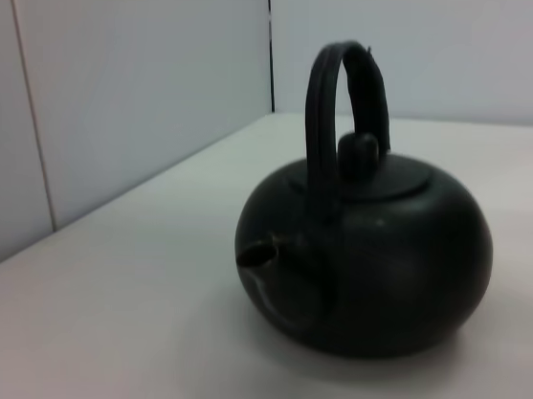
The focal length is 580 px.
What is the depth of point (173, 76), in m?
0.601
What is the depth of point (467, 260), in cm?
28.0
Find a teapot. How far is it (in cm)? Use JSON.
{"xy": [380, 270], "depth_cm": 26.5}
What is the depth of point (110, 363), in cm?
31.5
